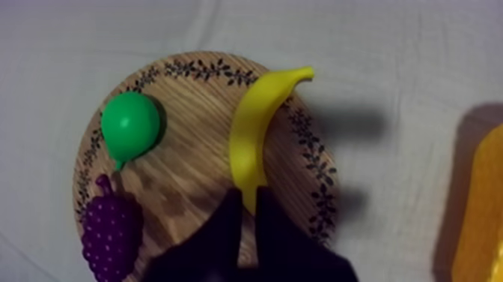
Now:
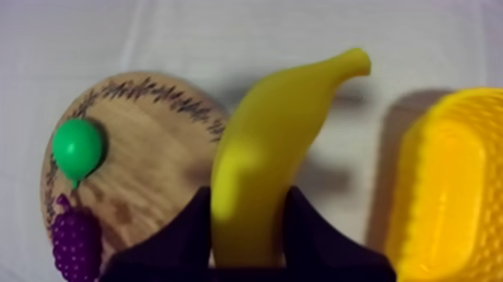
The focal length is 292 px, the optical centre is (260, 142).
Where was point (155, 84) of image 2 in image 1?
[228, 67]
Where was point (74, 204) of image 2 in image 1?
[115, 188]
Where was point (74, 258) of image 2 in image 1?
[108, 248]
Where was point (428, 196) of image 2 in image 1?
hidden
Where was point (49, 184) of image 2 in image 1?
[86, 163]
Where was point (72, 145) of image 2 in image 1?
[126, 119]
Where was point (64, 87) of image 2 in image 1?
[118, 61]
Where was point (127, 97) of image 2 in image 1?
[194, 77]
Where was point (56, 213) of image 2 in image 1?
[91, 195]
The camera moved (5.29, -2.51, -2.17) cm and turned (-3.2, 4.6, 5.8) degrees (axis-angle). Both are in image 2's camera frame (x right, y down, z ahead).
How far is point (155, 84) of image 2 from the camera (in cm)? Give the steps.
Same point in image 1: (228, 67)
Lens distortion: too large to triangulate
Depth by eye ≈ 30.4 cm
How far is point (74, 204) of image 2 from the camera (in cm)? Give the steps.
Same point in image 1: (115, 188)
Lens distortion: too large to triangulate
Depth by eye ≈ 32.0 cm
